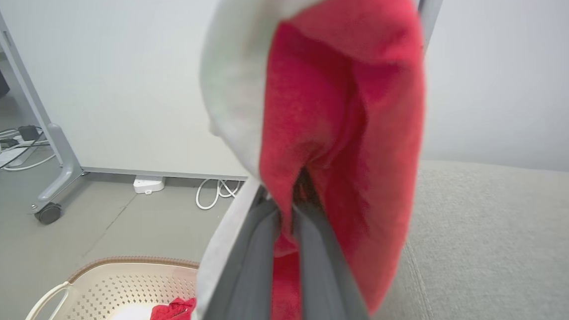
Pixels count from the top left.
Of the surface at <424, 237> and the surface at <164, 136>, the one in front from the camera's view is the surface at <424, 237>.
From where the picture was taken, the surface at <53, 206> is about 70 cm away.
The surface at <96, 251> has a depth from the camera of 64 cm.
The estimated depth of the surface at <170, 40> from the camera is 56 cm.
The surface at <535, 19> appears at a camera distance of 48 cm.
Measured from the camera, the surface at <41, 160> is 95 cm away.
